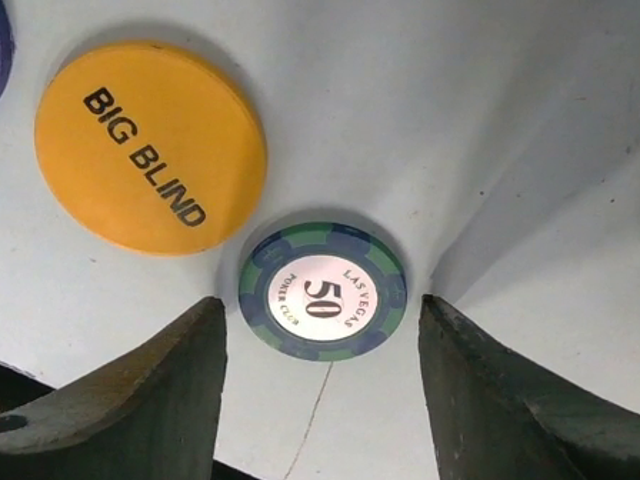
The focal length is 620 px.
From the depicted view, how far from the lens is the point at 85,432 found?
0.070m

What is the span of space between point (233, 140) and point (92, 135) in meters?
0.029

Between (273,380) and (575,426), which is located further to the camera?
(273,380)

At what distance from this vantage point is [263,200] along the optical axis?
0.135m

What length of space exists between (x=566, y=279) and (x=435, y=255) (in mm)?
32

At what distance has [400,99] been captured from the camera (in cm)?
12.1

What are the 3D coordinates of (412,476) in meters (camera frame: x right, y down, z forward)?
(0.028, 0.072, 0.185)

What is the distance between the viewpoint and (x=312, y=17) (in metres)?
0.113

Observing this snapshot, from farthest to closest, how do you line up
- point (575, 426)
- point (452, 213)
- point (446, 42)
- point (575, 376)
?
point (575, 376) > point (452, 213) > point (446, 42) > point (575, 426)

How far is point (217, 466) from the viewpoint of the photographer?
18.9cm

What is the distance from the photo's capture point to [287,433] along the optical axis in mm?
176

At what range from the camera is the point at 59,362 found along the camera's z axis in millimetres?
164

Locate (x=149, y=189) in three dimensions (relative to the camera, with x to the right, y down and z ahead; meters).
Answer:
(-0.036, -0.011, 0.131)

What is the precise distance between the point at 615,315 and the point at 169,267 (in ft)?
0.355

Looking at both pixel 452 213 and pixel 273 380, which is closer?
pixel 452 213

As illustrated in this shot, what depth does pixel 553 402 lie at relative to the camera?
82 mm

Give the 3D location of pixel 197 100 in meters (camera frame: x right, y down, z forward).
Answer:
(-0.024, -0.027, 0.120)

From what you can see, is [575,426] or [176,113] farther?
[176,113]

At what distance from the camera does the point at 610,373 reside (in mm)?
160

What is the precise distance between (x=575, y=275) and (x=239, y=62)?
9.0 centimetres

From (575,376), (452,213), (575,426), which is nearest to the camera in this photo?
(575,426)

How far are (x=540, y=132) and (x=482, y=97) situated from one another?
0.015 m

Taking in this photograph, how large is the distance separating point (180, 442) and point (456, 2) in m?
0.090
